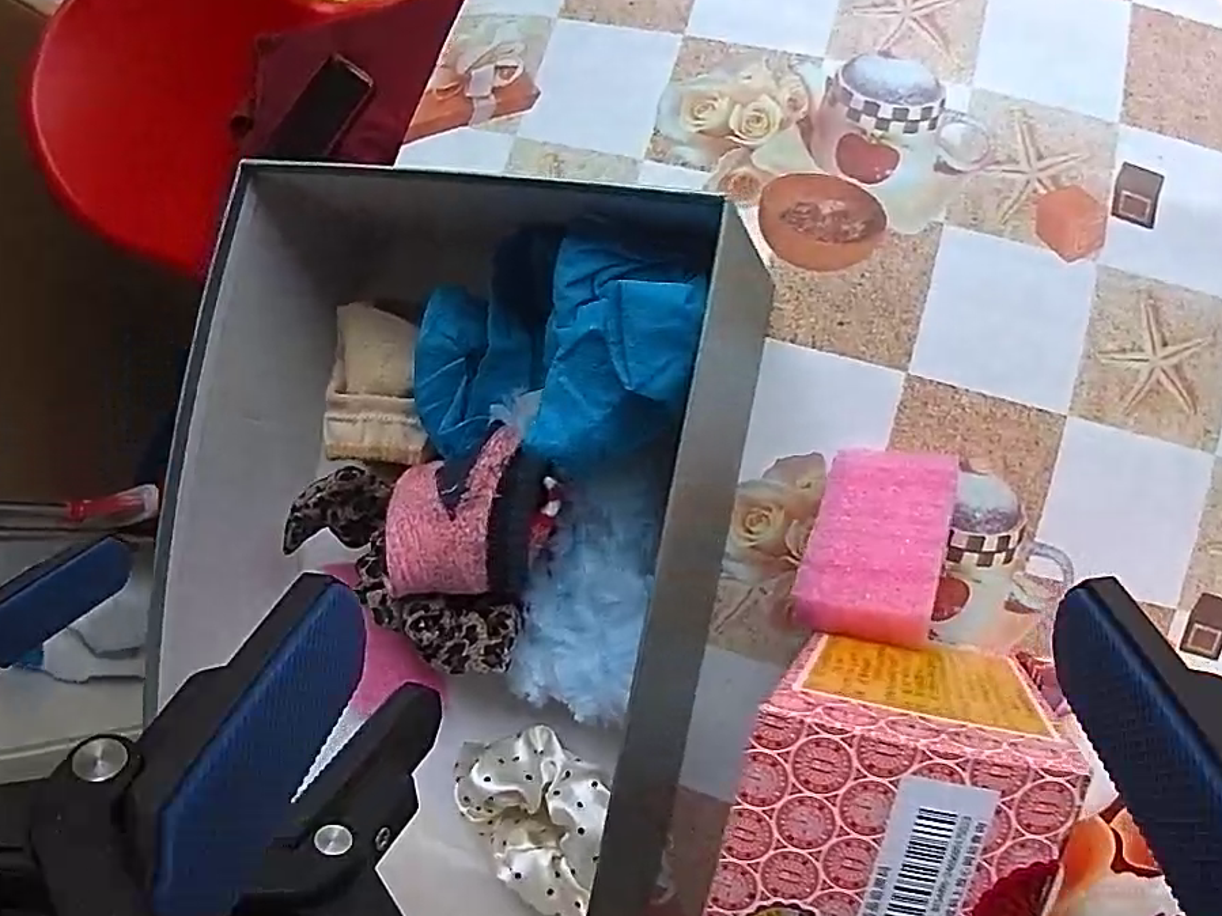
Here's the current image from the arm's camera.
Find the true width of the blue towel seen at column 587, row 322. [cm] 7.8
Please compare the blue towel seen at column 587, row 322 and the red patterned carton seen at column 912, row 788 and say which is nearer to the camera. red patterned carton
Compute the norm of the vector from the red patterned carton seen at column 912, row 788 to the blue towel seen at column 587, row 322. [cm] 16.5
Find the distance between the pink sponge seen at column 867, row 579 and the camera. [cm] 26.2
